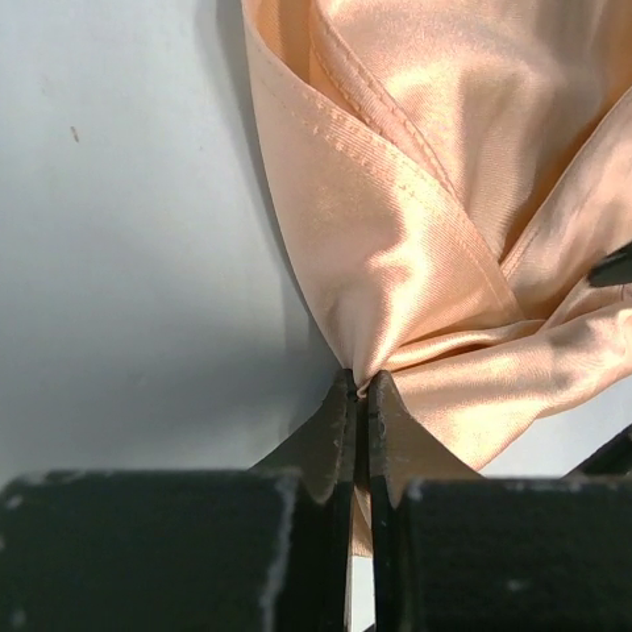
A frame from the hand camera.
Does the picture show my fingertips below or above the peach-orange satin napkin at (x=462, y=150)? Below
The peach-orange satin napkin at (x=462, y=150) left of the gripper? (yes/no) No
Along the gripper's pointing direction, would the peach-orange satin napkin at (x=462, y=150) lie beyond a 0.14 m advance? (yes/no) No
